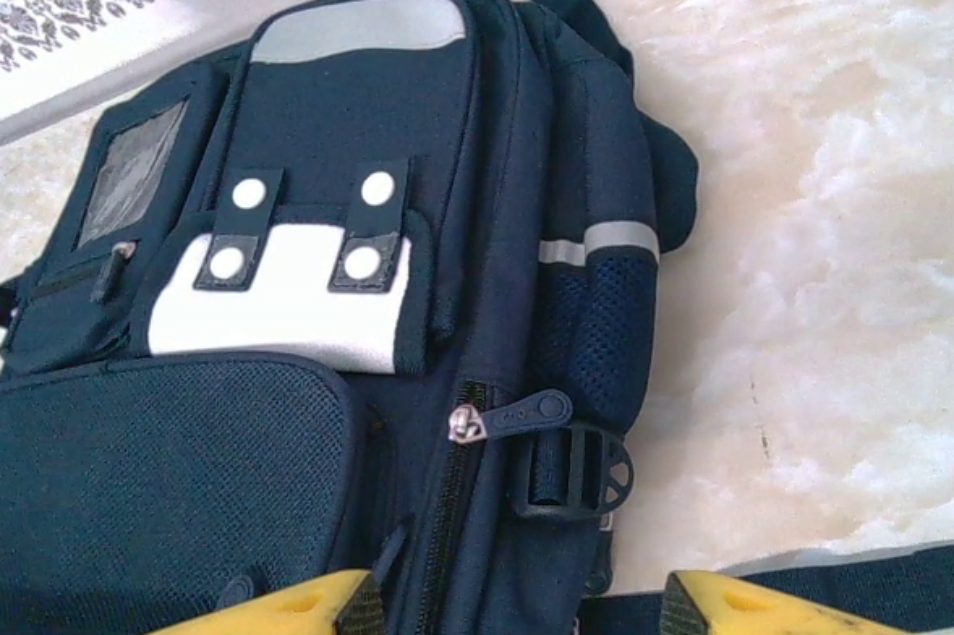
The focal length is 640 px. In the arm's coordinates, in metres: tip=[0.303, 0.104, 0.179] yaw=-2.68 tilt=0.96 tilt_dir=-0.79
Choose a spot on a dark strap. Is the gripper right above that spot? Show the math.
Dark strap: at (907, 588)
Going straight down, the gripper lands at: (707, 633)
Gap right in the image ≈ 0.068 m
Gap up in the image ≈ 0.012 m
Image right, in the arm's axes = (cos(yaw), sin(yaw)) = (cos(-2.68), sin(-2.68)) = (-0.895, -0.445)
Image up, in the arm's axes = (-sin(yaw), cos(yaw)) = (0.445, -0.895)
Move = gap right × image right + gap up × image up = 0.068 × (-0.895, -0.445) + 0.012 × (0.445, -0.895) = (-0.056, -0.041) m
Target = tip + move = (0.303, 0.104) + (-0.056, -0.041) = (0.247, 0.063) m
Length of the move = √((-0.056)² + (-0.041)²) = 0.069 m
Lined up (within 0.02 m)? 0.069 ≥ 0.02, so no
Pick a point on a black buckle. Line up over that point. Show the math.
Black buckle: at (575, 468)
Going straight down, the gripper lands at: (707, 633)
Gap right in the image ≈ -0.024 m
Gap up in the image ≈ 0.048 m
Image right, in the arm's axes = (cos(yaw), sin(yaw)) = (cos(-2.68), sin(-2.68)) = (-0.895, -0.445)
Image up, in the arm's axes = (-sin(yaw), cos(yaw)) = (0.445, -0.895)
Move = gap right × image right + gap up × image up = -0.024 × (-0.895, -0.445) + 0.048 × (0.445, -0.895) = (0.043, -0.032) m
Target = tip + move = (0.303, 0.104) + (0.043, -0.032) = (0.346, 0.072) m
Length of the move = √(0.043² + (-0.032)²) = 0.054 m
Lined up before moving (within 0.02 m)? 0.054 ≥ 0.02, so no
